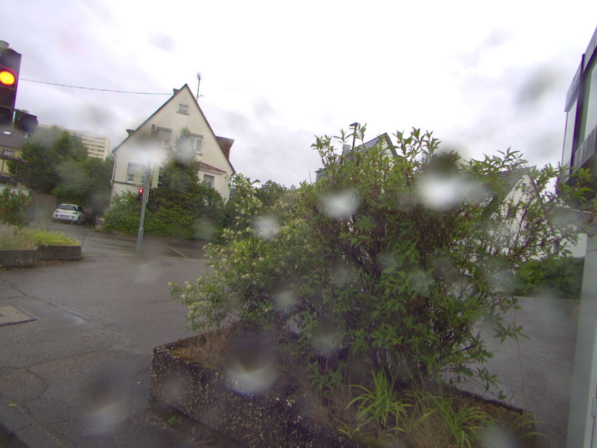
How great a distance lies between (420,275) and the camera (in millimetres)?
1994

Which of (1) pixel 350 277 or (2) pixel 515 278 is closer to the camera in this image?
(2) pixel 515 278

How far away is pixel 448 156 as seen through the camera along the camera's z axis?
2164 millimetres

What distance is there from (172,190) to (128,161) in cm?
476

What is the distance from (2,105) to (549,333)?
30.4 ft

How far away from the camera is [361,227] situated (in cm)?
224

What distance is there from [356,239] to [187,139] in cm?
2496

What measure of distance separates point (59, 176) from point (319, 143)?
4139 centimetres

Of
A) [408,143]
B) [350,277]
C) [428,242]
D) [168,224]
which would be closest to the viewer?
[428,242]

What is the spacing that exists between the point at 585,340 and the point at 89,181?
31.8m

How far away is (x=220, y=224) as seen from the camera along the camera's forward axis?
2549 centimetres

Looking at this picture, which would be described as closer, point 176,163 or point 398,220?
point 398,220

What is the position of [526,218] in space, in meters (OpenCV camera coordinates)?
(1.36, -0.03, 2.20)

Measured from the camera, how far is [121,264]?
924 centimetres

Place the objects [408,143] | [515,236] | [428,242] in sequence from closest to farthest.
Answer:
[428,242] < [408,143] < [515,236]

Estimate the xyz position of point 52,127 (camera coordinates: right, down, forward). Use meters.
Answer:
(-25.05, -9.42, 37.81)

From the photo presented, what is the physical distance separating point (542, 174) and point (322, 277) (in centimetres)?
152

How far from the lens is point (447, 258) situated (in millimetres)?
1955

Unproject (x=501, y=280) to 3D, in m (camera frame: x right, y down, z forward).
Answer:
(1.31, 0.35, 2.36)

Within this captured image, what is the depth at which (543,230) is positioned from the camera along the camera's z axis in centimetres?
209

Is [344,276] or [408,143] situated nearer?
[408,143]

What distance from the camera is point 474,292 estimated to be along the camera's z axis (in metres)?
2.24

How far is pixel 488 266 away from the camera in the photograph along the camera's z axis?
7.58 ft
